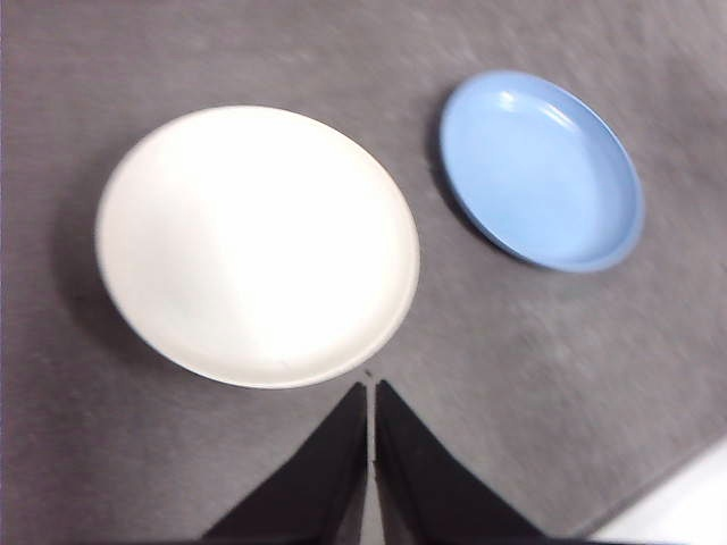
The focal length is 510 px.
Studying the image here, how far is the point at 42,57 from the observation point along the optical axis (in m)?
0.358

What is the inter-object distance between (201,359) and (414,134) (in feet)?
0.861

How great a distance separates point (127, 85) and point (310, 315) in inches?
8.36

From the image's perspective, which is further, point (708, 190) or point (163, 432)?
point (708, 190)

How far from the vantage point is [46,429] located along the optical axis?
0.275 metres

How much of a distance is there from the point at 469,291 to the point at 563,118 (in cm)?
22.6

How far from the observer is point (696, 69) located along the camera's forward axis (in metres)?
0.649

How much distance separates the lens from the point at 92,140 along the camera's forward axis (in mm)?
347

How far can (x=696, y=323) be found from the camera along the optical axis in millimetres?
473

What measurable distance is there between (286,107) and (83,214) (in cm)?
17.2

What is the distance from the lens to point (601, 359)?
41.9 cm

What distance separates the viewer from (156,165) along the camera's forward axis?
0.336 m

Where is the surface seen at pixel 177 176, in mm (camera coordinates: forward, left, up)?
(348, 130, 65)

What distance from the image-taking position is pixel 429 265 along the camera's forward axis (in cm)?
40.1

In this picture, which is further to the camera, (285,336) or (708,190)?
(708,190)

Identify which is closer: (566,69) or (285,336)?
(285,336)

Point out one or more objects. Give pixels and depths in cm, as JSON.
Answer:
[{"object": "white plate", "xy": [257, 244], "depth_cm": 35.6}, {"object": "blue plate", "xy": [541, 168], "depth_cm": 47.7}]

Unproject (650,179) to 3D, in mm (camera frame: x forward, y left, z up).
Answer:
(532, -285, 96)
